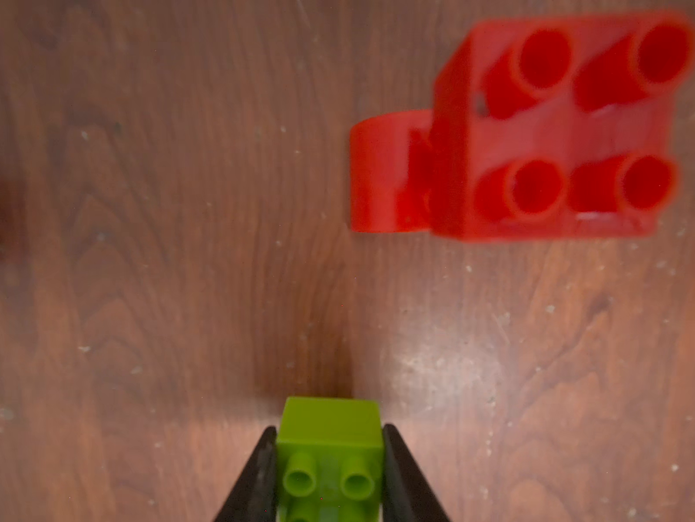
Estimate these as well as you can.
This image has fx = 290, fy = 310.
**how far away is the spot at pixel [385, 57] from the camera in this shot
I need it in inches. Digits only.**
3.9

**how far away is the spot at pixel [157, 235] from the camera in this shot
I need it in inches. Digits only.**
4.1

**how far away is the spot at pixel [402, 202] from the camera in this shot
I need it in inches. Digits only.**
3.3

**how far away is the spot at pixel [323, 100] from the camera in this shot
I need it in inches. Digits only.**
4.0

